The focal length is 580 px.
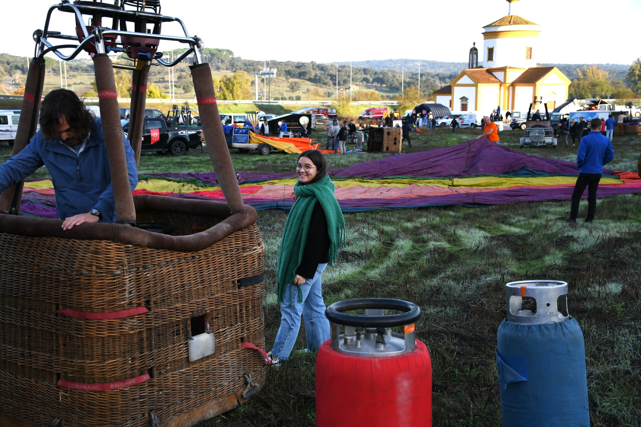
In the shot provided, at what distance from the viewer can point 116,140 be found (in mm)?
2527

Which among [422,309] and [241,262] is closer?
[241,262]

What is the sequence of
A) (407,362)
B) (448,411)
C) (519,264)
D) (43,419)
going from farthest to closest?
(519,264) > (448,411) > (43,419) > (407,362)

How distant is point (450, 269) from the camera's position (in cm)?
570

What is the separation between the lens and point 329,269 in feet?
18.9

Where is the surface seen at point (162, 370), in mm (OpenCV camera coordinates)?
(-698, 697, 2584)

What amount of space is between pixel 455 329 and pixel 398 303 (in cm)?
196

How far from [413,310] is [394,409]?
0.37 metres

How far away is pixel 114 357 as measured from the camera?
239cm

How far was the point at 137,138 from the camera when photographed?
3.27m

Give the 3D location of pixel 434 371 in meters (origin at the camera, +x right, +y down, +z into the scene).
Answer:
(0.69, 0.95, 3.51)

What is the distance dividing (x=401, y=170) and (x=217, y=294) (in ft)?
32.0

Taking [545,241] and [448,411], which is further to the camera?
[545,241]

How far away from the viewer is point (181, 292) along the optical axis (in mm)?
2607

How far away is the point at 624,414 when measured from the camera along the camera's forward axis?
9.47ft

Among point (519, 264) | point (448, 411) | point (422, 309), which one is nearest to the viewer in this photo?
point (448, 411)

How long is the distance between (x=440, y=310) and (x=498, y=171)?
8122 mm

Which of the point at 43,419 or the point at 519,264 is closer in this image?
the point at 43,419

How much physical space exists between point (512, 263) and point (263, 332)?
11.1ft

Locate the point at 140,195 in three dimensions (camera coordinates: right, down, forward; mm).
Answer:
(-1149, -115, 3725)

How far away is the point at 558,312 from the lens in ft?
7.98

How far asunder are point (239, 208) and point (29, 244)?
0.98 metres

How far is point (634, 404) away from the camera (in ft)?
9.76
